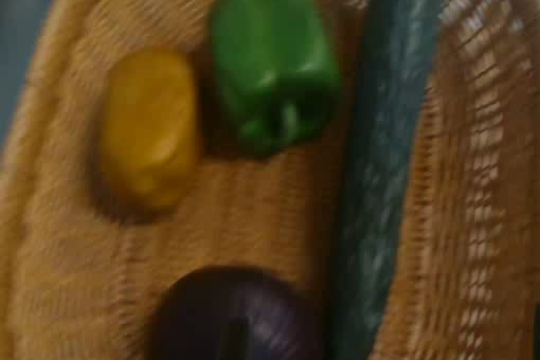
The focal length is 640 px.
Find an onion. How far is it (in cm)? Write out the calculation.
Position in the image: (211, 297)
Edges: (152, 327), (322, 341)
Apparent span = sqrt((322 - 152)^2 + (341 - 327)^2) = 171 px
True span: about 7.6 cm
Distance = focal length * true span / apparent span = 640 * 7.6 / 171 = 28.4 cm
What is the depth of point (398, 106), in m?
0.310
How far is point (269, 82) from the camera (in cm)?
31.5
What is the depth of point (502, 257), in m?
0.312
